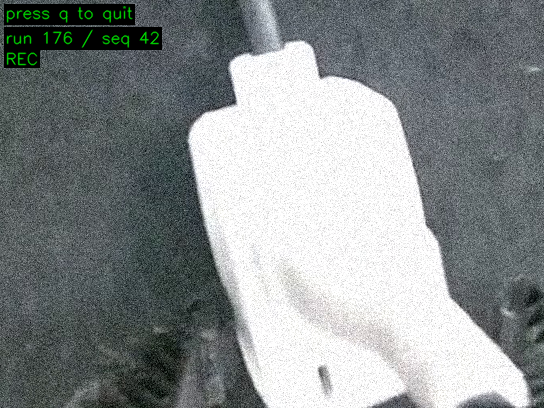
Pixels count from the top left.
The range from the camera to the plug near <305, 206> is 4.0 in.
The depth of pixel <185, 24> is 4.3 in.
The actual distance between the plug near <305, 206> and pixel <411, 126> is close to 1.3 in.
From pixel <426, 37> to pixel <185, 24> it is 1.5 in.
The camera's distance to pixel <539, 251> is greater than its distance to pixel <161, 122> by 1.0 in.
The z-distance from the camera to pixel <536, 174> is 5.2 in.
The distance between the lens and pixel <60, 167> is 4.5 in.
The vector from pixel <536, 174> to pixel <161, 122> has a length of 2.7 in.
